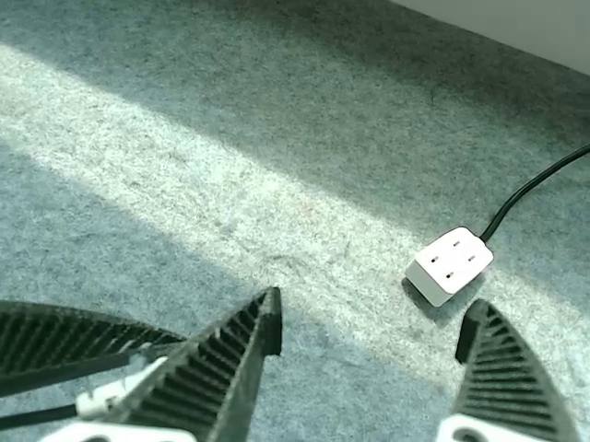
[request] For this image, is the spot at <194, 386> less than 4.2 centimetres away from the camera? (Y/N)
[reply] N.
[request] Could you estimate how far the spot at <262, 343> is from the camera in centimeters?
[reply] Approx. 10.6 centimetres.
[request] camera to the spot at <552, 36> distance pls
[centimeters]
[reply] Approx. 30.2 centimetres.
